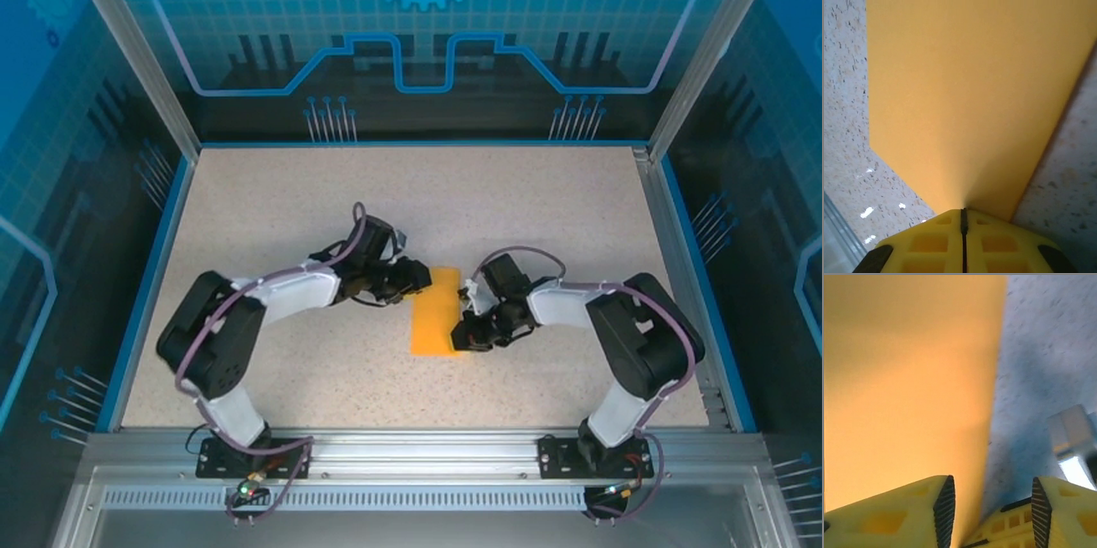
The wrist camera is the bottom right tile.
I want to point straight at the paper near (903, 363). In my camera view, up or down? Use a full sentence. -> To face the paper near (903, 363) head-on, the arm should shift in its camera frame up.
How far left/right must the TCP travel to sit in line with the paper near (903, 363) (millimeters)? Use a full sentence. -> The lateral offset of the paper near (903, 363) from the gripper fingertips is 44 mm to the left.
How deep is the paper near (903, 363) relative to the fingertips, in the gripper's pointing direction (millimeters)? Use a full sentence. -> The approach-axis offset between the TCP and the paper near (903, 363) is 66 mm.
